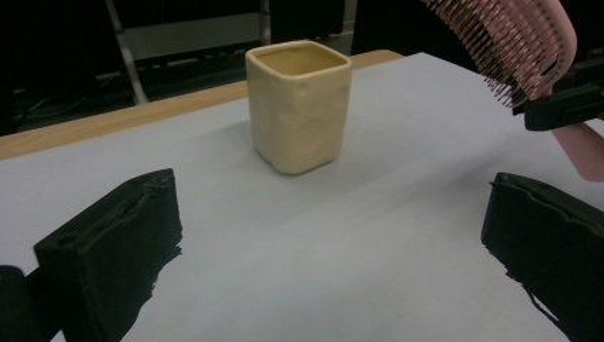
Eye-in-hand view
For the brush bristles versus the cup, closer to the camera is the brush bristles.
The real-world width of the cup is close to 4 inches.
